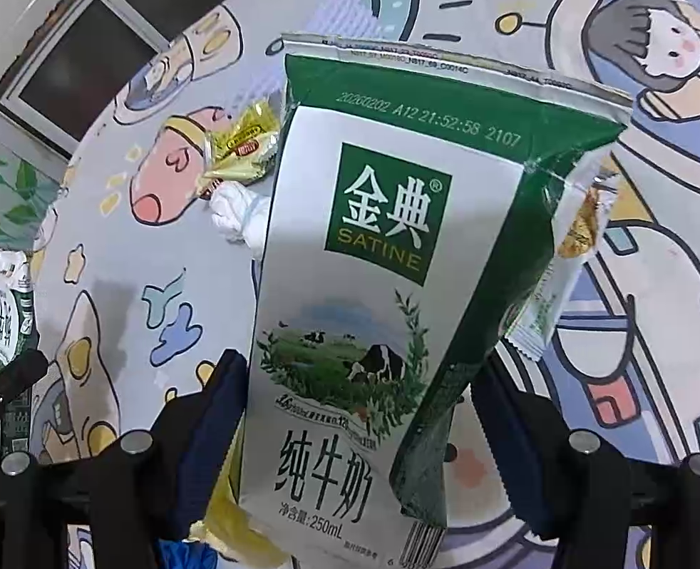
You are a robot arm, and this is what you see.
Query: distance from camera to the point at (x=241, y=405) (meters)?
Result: 0.116 m
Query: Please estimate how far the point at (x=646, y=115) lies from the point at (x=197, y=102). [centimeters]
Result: 44.0 cm
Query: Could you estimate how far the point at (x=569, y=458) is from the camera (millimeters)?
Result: 73 mm
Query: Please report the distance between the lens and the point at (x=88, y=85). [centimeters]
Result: 121.3 cm
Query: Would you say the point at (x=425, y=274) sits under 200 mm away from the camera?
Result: yep
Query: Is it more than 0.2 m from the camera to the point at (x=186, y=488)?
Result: nope
